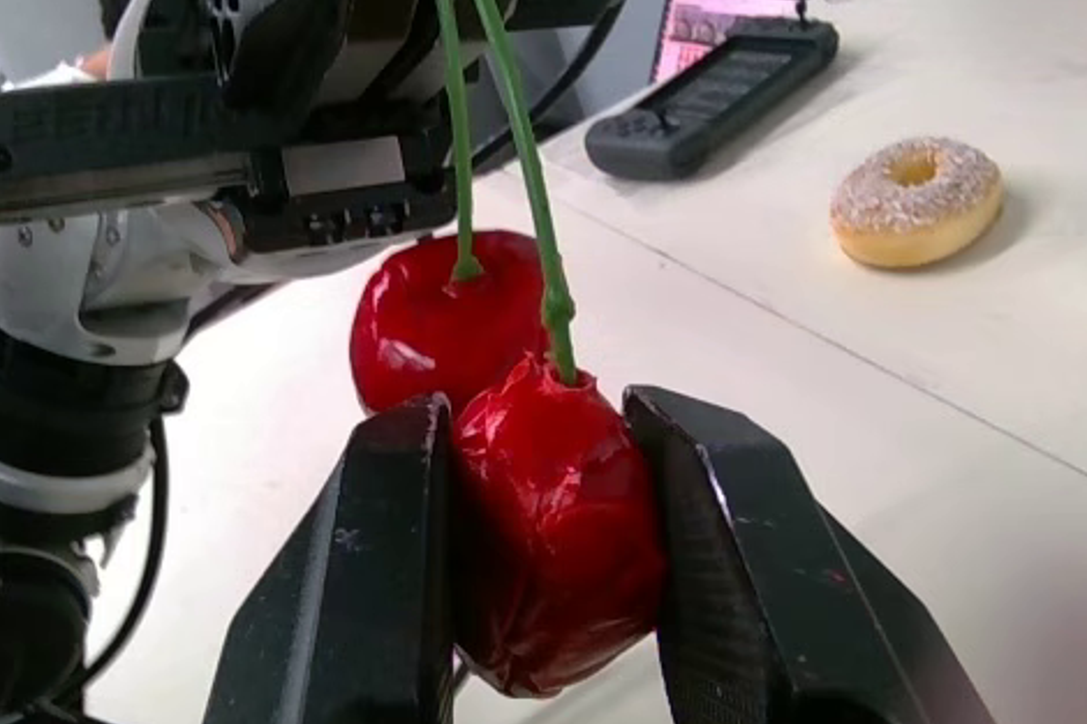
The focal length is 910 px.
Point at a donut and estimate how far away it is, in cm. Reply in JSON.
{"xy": [923, 197], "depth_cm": 43.4}
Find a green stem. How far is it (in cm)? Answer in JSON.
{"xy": [466, 267], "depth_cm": 11.5}
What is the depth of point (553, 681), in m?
0.084
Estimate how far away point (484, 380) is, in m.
0.110
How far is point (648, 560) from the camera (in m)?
0.077
